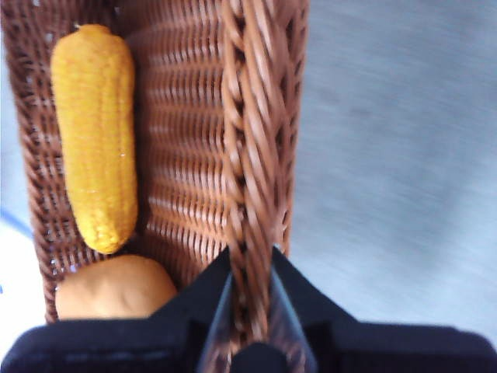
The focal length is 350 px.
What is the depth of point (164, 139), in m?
0.206
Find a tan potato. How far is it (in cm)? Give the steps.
Position in the image: (125, 287)
Endpoints: (57, 288), (173, 285)
Span in the image = √((173 − 57)² + (288 − 285)²) = 116 px
Real span ≈ 6.6 cm
Depth = focal length × real span / span in the image = 350 × 6.6 / 116 = 19.9 cm
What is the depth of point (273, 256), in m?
0.117
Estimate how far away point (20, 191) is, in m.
0.392
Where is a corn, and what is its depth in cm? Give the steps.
Position in the image: (92, 62)
Endpoints: (91, 25), (96, 249)
Span in the image = √((96 − 91)² + (249 − 25)²) = 224 px
Real span ≈ 12.7 cm
Depth = focal length × real span / span in the image = 350 × 12.7 / 224 = 19.8 cm
